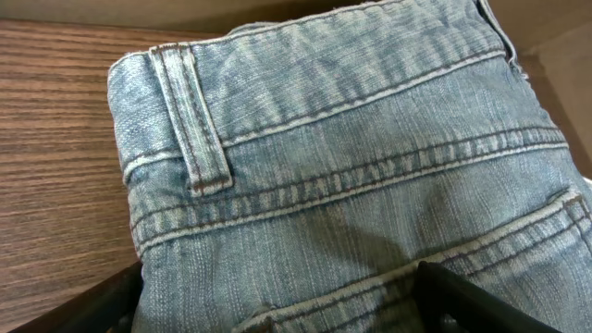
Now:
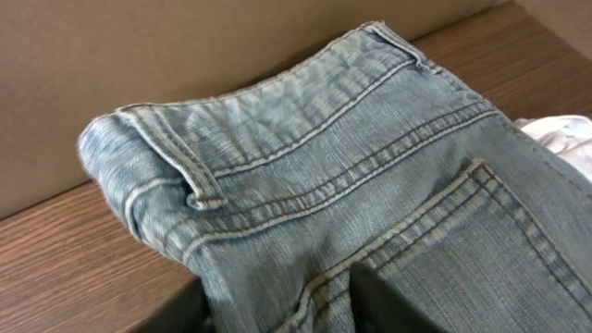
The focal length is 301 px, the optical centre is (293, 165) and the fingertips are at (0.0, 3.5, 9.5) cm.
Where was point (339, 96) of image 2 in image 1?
[431, 57]
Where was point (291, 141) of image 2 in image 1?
[355, 97]
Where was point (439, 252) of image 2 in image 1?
[515, 288]
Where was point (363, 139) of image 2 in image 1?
[446, 118]
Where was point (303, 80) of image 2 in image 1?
[393, 18]
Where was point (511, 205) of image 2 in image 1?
out of view
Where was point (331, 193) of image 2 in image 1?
[388, 174]
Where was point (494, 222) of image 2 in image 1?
[581, 269]
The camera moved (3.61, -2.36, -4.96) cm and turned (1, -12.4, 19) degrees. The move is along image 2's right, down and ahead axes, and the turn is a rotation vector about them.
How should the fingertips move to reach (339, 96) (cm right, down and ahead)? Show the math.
Match in image 1: (431, 57)
Lens distortion: small
Without the rotation = (431, 57) rotated by (-1, 12.4, -19) degrees = (467, -4)
Shift in x = 467 - 339 = 128 px
Pixels from centre = 467 - 293 = 174 px
Depth = (focal length · move right - pixels from centre · move ahead) / shift = (301 · 3.61 - 174 · (-4.96)) / 128 = (1086.61 - (-863.04)) / 128 = 1949.65 / 128 = 15.2 cm
Right of the camera = (x - centre x) · depth / focal length = (339 - 293) · 15.2 / 301 = 2.3 cm
Down from the camera = (y - centre y) · depth / focal length = (96 - 165) · 15.2 / 301 = -3.5 cm
From the fingertips = (right, down, depth) - fingertips = (2.3, -3.5, 15.2) - (0.0, 3.5, 9.5) = (2.3, -7.0, 5.7) cm
Would the fingertips close on that exact spot? no
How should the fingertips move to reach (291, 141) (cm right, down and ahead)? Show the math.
Match in image 1: (355, 97)
Lens distortion: small
Without the rotation = (355, 97) rotated by (-1, 12.4, -19) degrees = (398, 70)
Shift in x = 398 - 291 = 107 px
Pixels from centre = 398 - 293 = 105 px
Depth = (focal length · move right - pixels from centre · move ahead) / shift = (301 · 3.61 - 105 · (-4.96)) / 107 = (1086.61 - (-520.8)) / 107 = 1607.41 / 107 = 15.0 cm
Right of the camera = (x - centre x) · depth / focal length = (291 - 293) · 15.0 / 301 = -0.1 cm
Down from the camera = (y - centre y) · depth / focal length = (141 - 165) · 15.0 / 301 = -1.2 cm
From the fingertips = (right, down, depth) - fingertips = (-0.1, -1.2, 15.0) - (0.0, 3.5, 9.5) = (-0.1, -4.7, 5.5) cm
Would the fingertips close on that exact spot? no
